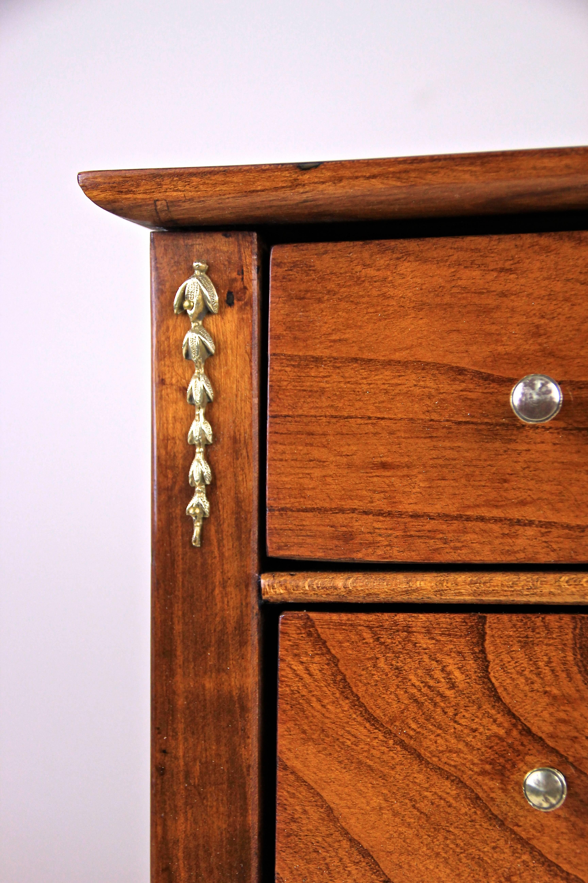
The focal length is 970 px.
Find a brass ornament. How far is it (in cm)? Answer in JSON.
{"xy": [200, 385], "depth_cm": 48.7}
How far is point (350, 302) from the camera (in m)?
0.476
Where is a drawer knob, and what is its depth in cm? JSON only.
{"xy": [536, 398], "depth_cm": 46.2}
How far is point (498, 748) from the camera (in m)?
0.471
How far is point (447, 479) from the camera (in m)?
0.474
